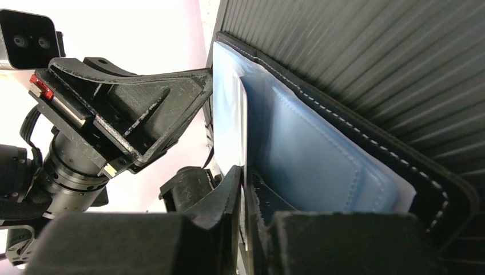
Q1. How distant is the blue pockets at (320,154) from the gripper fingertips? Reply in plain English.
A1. The Euclidean distance from the gripper fingertips to the blue pockets at (320,154) is 0.055 metres.

